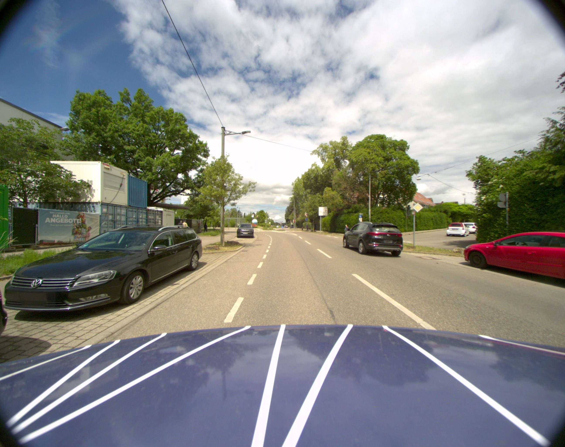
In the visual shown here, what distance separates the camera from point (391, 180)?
94.3ft

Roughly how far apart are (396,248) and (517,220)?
6832 millimetres

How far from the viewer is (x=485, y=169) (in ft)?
39.7

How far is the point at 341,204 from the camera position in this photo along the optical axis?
34.1 m

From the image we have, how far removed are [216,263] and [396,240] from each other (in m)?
7.49

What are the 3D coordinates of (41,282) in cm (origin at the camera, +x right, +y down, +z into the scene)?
(-381, 89, 312)

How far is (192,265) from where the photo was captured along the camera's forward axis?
6.49 m

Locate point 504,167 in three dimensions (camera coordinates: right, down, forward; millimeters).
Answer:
(12847, -3398, 11550)

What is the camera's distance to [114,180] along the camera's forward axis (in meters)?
14.9

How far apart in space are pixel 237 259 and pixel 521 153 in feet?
53.8

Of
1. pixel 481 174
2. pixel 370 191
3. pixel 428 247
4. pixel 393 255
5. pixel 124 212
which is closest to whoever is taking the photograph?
pixel 393 255

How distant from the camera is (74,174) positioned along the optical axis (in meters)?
13.5

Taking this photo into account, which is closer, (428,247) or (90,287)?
(90,287)

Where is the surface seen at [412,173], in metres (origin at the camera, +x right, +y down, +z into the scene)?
(18.38, -7.43, 28.22)

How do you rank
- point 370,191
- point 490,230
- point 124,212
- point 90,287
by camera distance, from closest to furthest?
point 90,287 < point 490,230 < point 124,212 < point 370,191

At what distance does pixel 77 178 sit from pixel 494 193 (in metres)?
25.8

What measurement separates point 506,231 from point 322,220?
37695mm

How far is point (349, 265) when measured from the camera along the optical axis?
306 inches

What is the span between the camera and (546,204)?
28.0 feet

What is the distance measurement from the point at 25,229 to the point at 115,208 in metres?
5.52

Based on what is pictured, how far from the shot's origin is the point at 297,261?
8918mm

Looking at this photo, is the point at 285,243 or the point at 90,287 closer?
the point at 90,287

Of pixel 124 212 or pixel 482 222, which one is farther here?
pixel 124 212
